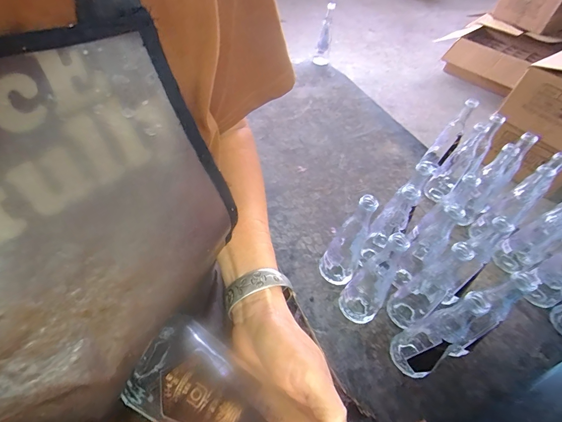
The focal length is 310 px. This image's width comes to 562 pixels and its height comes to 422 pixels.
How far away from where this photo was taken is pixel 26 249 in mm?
132

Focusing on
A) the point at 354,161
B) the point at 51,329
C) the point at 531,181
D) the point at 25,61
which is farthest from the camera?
the point at 354,161

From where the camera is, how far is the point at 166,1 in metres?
0.144

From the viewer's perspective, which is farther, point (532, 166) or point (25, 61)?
point (532, 166)

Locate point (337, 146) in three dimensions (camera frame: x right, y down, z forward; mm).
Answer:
(168, -193, 928)

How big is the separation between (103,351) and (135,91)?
13.1 cm

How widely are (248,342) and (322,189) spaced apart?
610 millimetres

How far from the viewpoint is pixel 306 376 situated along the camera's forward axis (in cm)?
20.6

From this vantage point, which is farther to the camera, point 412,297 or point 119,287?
point 412,297

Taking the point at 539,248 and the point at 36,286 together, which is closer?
the point at 36,286

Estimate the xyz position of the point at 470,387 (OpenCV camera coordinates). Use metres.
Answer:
(0.307, 0.285, 0.530)

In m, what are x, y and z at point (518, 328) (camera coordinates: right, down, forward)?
(0.454, 0.223, 0.624)

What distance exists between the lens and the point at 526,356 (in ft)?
1.939

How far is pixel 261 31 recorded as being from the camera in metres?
0.248

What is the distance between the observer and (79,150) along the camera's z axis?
0.463 ft

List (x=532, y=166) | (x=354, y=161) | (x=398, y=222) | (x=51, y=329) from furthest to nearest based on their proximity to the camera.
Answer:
(x=532, y=166)
(x=354, y=161)
(x=398, y=222)
(x=51, y=329)

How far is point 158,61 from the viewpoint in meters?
0.145

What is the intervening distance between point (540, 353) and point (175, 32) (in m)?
0.771

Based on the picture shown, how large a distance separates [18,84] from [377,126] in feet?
3.353

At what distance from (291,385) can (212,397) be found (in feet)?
0.167

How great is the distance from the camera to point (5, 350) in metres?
0.132

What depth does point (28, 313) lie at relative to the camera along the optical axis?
0.444 feet

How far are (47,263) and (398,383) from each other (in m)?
0.550
